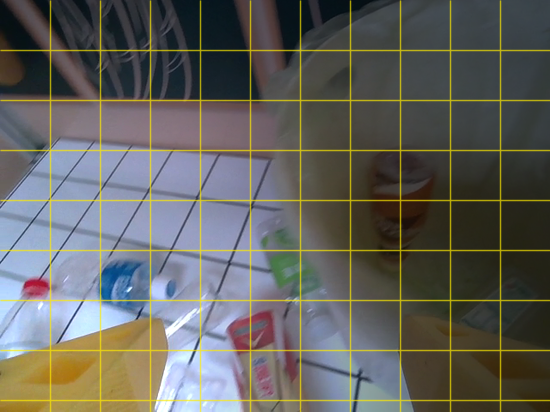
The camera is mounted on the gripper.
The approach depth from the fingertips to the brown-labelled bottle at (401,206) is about 22.3 centimetres.
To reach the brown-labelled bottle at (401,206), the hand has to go right.
